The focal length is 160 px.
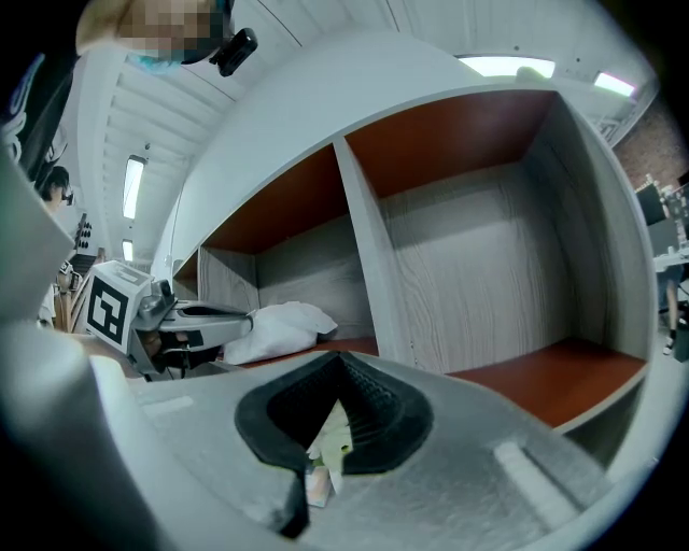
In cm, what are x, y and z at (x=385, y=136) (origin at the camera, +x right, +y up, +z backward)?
(3.8, 12.9, -12.2)

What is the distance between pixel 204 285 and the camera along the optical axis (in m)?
0.235

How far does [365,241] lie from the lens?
4.21 inches

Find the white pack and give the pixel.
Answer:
[279, 326]

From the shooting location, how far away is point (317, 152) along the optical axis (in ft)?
0.435

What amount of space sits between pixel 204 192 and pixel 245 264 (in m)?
0.635

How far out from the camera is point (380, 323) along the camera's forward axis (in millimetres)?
98

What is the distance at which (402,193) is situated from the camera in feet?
0.713

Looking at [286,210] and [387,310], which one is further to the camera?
[286,210]

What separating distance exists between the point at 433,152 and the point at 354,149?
0.296 feet

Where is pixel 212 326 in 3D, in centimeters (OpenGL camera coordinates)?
(-13.7, -5.4, -13.7)

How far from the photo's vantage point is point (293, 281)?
299 mm

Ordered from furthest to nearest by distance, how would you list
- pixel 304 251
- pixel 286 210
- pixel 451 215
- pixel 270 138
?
pixel 270 138 > pixel 304 251 > pixel 286 210 > pixel 451 215

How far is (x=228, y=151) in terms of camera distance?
0.518m

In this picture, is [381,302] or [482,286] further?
[482,286]

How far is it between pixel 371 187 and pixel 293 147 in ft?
0.964

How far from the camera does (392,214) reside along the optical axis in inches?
8.79

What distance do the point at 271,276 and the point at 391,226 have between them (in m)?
0.254
